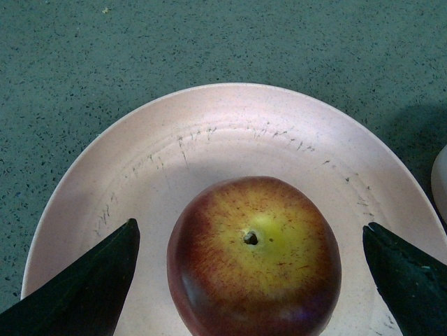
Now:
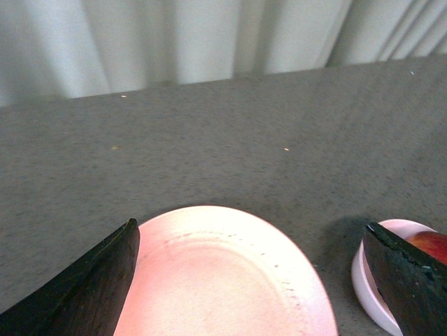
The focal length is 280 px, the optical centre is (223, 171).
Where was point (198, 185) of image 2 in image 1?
[228, 64]
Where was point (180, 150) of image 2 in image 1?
[201, 16]
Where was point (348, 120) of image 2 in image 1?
out of view
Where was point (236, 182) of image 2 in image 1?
[284, 62]
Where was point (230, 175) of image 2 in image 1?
[275, 52]
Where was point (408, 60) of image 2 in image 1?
out of view
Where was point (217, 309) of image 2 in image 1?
hidden
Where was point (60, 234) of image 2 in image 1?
[26, 124]
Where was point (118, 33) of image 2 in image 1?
out of view
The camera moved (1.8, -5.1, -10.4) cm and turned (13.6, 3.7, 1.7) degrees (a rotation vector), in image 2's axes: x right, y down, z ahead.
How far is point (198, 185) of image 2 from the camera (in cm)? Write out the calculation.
In image 1: (228, 64)
Lens distortion: small
Corrected for the turn = (228, 64) rotated by (-13.6, -3.7, -1.7) degrees = (208, 135)
Shift in y = 135 - 185 = -50 px
Pixels from centre = 135 - 171 = -36 px
Depth = (focal length · move down - pixels from centre · move ahead) / shift = (280 · (-5.1) - (-36) · (-10.4)) / (-50) = (-1428 - 374.4) / (-50) = -1802.4 / (-50) = 36.0 cm
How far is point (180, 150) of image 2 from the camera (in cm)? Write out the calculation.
In image 1: (201, 16)
Lens distortion: small
Corrected for the turn = (201, 16) rotated by (-13.6, -3.7, -1.7) degrees = (182, 94)
Shift in y = 94 - 150 = -56 px
Pixels from centre = 94 - 171 = -77 px
Depth = (focal length · move down - pixels from centre · move ahead) / shift = (280 · (-5.1) - (-77) · (-10.4)) / (-56) = (-1428 - 800.8) / (-56) = -2228.8 / (-56) = 39.8 cm
